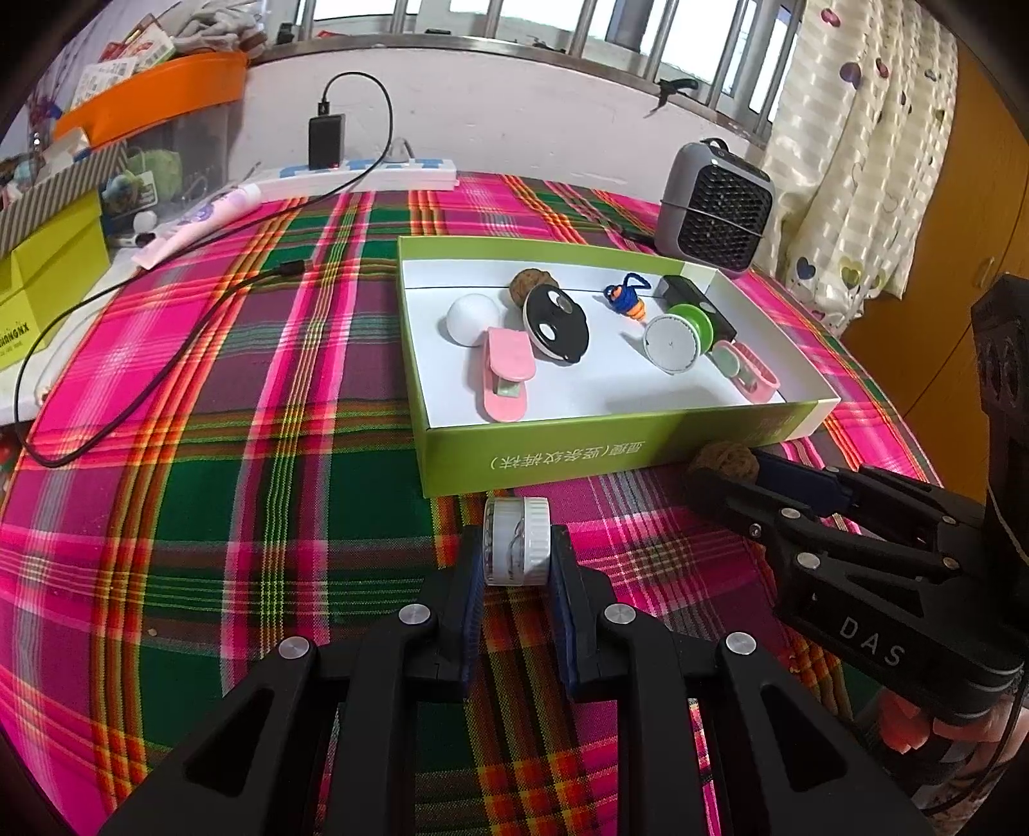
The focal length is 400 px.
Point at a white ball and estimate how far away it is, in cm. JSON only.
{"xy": [473, 312], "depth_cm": 17.7}
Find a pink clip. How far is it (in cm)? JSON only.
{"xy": [509, 361], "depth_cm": 15.1}
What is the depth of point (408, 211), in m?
0.313
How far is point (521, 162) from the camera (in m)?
0.524
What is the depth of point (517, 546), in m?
0.104
